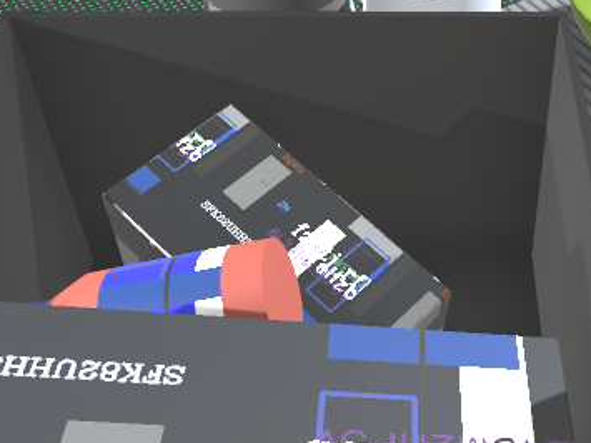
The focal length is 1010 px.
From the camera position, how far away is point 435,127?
512 millimetres

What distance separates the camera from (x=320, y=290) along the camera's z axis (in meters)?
0.406

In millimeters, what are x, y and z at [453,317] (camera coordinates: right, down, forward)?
(86, 53, 552)

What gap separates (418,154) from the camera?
1.727ft

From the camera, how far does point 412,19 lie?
46.5 cm

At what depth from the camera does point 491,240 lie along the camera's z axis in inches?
22.48

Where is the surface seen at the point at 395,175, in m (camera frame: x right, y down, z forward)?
(0.053, -0.024, 0.539)

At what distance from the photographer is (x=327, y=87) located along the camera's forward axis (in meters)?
0.499

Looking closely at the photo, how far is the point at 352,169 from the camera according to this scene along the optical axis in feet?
1.765

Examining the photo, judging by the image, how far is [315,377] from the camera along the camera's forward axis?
32.5 centimetres

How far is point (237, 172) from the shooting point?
0.436m

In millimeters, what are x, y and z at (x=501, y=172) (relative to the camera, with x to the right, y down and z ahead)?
(109, -26, 532)
